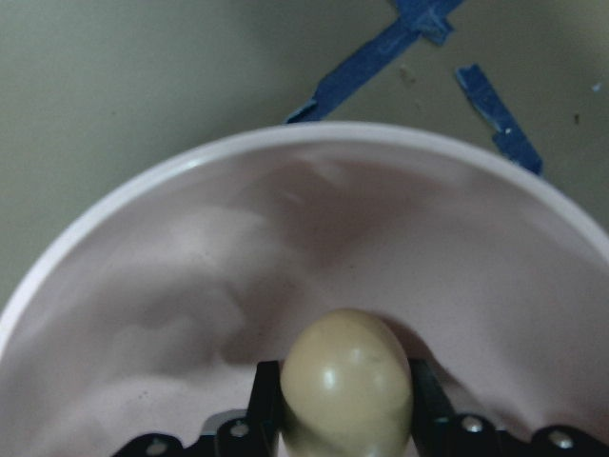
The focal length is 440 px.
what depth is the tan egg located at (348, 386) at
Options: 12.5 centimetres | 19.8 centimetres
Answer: 12.5 centimetres
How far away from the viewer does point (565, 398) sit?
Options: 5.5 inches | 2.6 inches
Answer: 5.5 inches
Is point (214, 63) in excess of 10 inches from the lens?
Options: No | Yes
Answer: No
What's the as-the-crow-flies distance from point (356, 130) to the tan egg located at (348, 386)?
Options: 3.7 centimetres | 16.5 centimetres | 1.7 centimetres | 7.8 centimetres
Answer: 7.8 centimetres
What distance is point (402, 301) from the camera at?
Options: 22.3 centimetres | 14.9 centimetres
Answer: 14.9 centimetres
